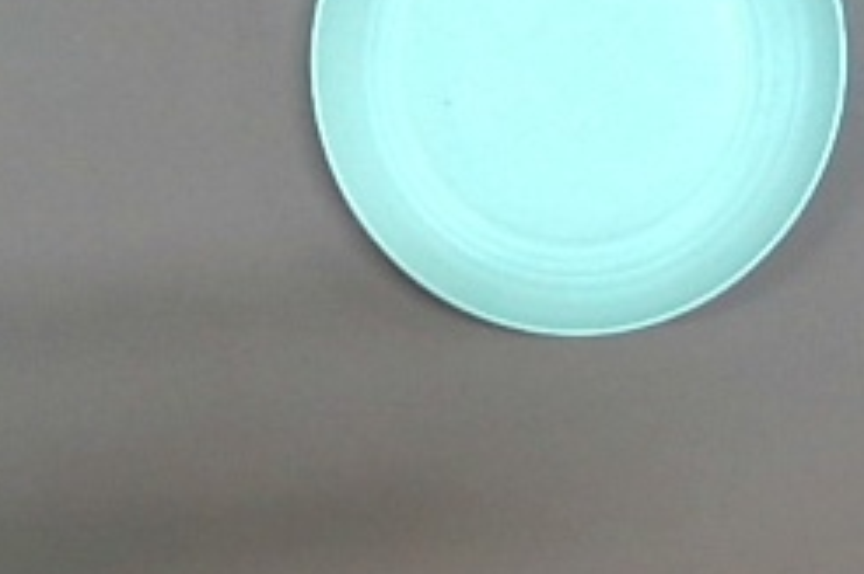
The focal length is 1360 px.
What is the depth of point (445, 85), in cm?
58.5
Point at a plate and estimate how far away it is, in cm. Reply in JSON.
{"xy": [578, 43], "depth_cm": 58.1}
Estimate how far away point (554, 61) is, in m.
0.583
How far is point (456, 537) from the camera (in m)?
0.642
